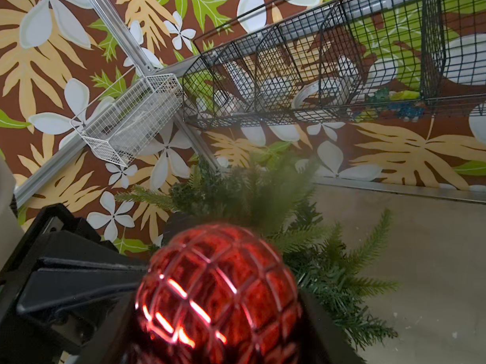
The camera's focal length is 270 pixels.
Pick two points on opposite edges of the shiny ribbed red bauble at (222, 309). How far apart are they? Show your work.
Physical size ≈ 4.8 cm
Edges: (136, 309), (301, 309)
Apparent size = 301 - 136 = 165 px
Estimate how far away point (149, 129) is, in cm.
69.4
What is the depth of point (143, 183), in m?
0.87
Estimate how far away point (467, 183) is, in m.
0.51
